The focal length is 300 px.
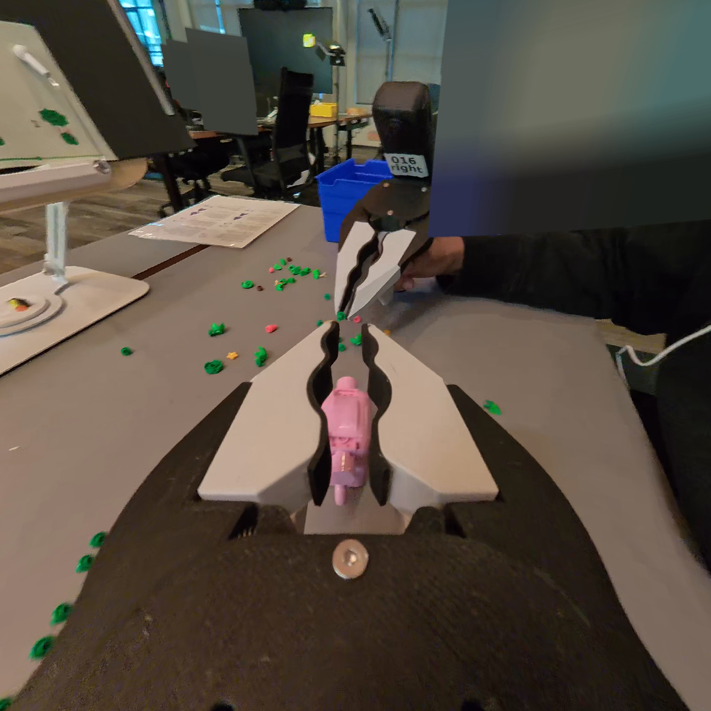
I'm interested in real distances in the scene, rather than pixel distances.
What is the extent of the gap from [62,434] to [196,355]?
0.366 ft

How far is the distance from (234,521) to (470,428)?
0.060 m

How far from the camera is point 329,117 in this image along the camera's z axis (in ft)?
11.579

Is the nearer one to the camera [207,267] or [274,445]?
[274,445]

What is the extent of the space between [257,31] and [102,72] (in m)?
6.514

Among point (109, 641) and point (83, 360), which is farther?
point (83, 360)

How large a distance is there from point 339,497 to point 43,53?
0.443 meters

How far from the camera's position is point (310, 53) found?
15.031 feet

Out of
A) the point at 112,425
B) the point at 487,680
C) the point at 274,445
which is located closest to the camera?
the point at 487,680

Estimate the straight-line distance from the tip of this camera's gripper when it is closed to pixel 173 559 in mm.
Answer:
116

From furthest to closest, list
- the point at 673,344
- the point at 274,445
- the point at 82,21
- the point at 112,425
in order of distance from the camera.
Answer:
the point at 82,21 → the point at 673,344 → the point at 112,425 → the point at 274,445

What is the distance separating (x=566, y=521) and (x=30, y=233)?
353.1 cm

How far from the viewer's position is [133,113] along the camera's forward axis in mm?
320

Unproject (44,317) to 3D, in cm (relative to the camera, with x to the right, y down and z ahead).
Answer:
(-33.1, -4.0, 31.7)

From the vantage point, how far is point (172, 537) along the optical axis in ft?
0.185

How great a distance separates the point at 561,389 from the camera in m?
0.281

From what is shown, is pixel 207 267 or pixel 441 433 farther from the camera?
pixel 207 267

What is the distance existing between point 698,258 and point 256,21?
6814 millimetres

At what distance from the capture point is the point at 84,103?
0.928 feet

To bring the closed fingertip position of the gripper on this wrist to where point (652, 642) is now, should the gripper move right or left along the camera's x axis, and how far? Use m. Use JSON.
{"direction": "right", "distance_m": 0.149}

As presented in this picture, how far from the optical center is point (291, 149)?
206.8cm

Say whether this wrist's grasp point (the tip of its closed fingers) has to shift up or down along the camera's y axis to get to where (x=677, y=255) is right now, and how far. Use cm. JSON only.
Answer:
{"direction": "up", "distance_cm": 8.5}

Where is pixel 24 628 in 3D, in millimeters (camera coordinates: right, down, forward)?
(-160, 131, 144)

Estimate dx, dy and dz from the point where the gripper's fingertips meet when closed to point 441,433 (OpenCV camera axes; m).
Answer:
(0.023, 0.035, -0.074)

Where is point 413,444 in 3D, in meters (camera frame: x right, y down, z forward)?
(0.015, 0.022, 0.075)

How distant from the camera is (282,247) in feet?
1.684

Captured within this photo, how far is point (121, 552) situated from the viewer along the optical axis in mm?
54
